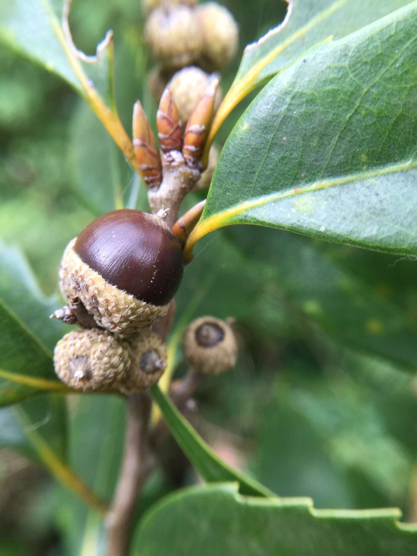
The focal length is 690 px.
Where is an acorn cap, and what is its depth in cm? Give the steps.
Location: (105, 297)
Edges: (60, 266), (148, 327)
Size in the image = sqrt((148 - 60)^2 + (327 - 266)^2) = 107 px
True size ≈ 1.2 cm
Depth = focal length * true size / size in the image = 690 * 1.2 / 107 = 7.7 cm
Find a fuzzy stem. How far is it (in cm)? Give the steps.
Location: (142, 404)
Edges: (119, 554), (178, 153)
Size in the image = sqrt((178 - 119)^2 + (554 - 153)^2) = 405 px
True size ≈ 5.9 cm
Depth = focal length * true size / size in the image = 690 * 5.9 / 405 = 10.1 cm
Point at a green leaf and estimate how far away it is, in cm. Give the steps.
Location: (203, 450)
Edges: (150, 393), (273, 495)
Size in the image = sqrt((273 - 150)^2 + (495 - 393)^2) = 160 px
True size ≈ 2.1 cm
Depth = focal length * true size / size in the image = 690 * 2.1 / 160 = 9.1 cm
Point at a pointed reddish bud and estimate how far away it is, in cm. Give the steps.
Location: (199, 126)
Edges: (188, 165), (215, 77)
Size in the image = sqrt((215 - 188)^2 + (165 - 77)^2) = 92 px
True size ≈ 1.2 cm
Depth = focal length * true size / size in the image = 690 * 1.2 / 92 = 9.0 cm
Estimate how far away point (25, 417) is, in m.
0.11
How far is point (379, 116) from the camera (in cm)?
7.5
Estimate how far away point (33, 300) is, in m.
0.11
